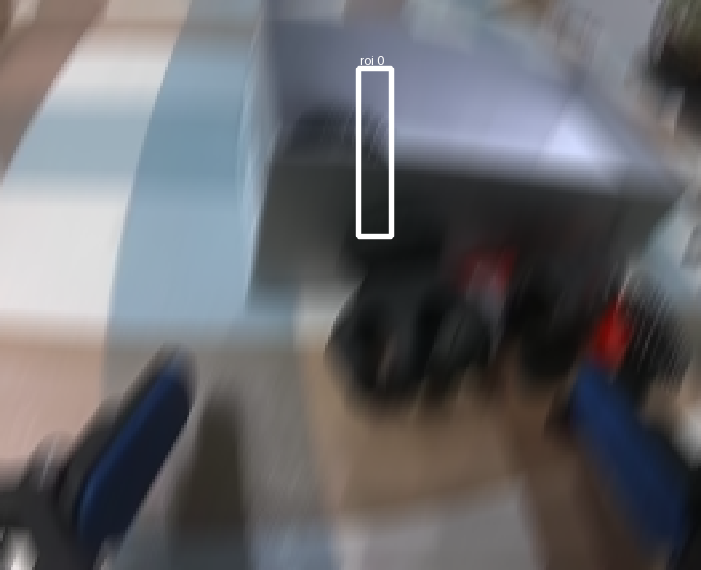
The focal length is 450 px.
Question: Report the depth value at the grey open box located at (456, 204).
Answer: around 13.2cm

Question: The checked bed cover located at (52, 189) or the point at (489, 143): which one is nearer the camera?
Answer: the checked bed cover located at (52, 189)

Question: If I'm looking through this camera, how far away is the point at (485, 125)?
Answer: around 22.9cm

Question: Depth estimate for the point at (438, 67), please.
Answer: around 19.4cm

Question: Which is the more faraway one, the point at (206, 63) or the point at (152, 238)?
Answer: the point at (206, 63)

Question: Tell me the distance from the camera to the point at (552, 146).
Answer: around 24.3cm

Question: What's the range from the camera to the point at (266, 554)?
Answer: around 10.6cm

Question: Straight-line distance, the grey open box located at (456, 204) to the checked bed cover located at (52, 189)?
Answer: around 15.6cm

